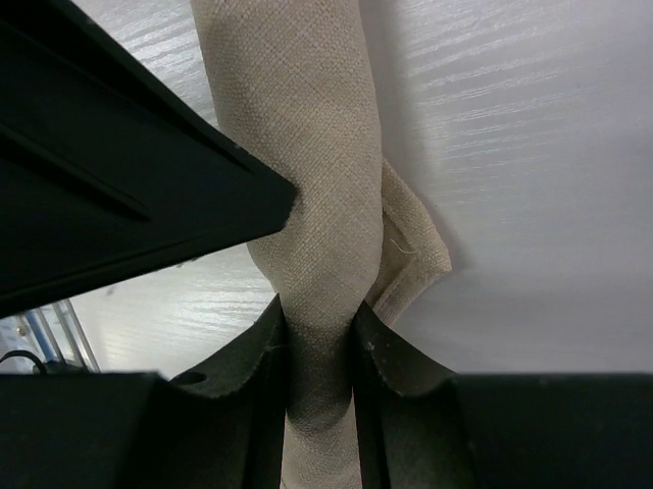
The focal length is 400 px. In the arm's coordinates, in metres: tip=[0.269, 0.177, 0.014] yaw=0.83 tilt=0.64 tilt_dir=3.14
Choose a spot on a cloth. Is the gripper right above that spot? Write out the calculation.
Cloth: at (287, 61)
Where the gripper would land: (329, 290)
Gap right in the picture ≈ 0.004 m
Gap up in the picture ≈ 0.081 m
Picture right, in the arm's axes = (cos(yaw), sin(yaw)) = (cos(0.83), sin(0.83)) = (0.675, 0.738)
Picture up, in the arm's axes = (-sin(yaw), cos(yaw)) = (-0.738, 0.675)
Move = gap right × picture right + gap up × picture up = 0.004 × (0.675, 0.738) + 0.081 × (-0.738, 0.675) = (-0.057, 0.058) m
Target = tip + move = (0.269, 0.177) + (-0.057, 0.058) = (0.212, 0.235) m
Distance to move = √((-0.057)² + 0.058²) = 0.081 m
Lined up (within 0.02 m)? 0.081 ≥ 0.02, so no
